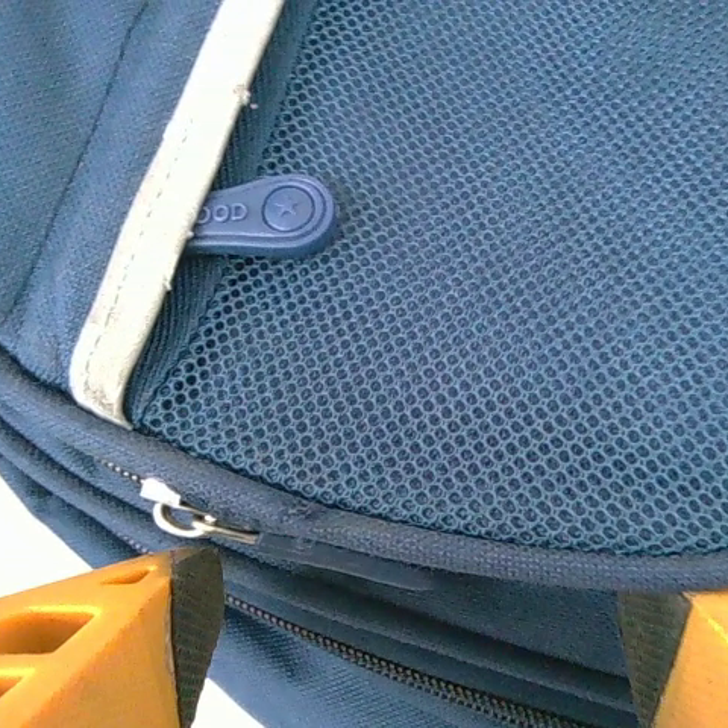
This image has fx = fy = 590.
[request] How far should the fingers shift up or down, in the wrist frame, to be in line with the zip at (263,542)? [cm] No need to be exact.
[reply] up 1 cm
[request] gripper to the backpack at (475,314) move?? left right up down fwd back
Options: right 1 cm / up 4 cm / forward 2 cm | right 1 cm / down 4 cm / forward 2 cm
[reply] right 1 cm / up 4 cm / forward 2 cm
[request] hand lined up w/ the silver zipper slider at (202,524) to within 1.8 cm?
Options: Yes | No
[reply] No
